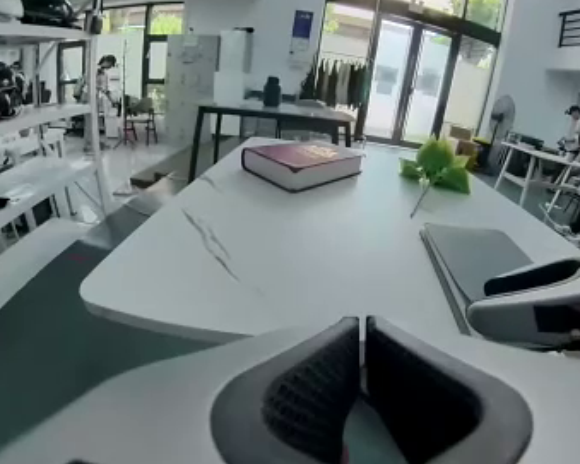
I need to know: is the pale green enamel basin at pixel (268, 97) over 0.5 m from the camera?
I don't see a pale green enamel basin.
Where in the image can you see a notebook?
(483, 254)
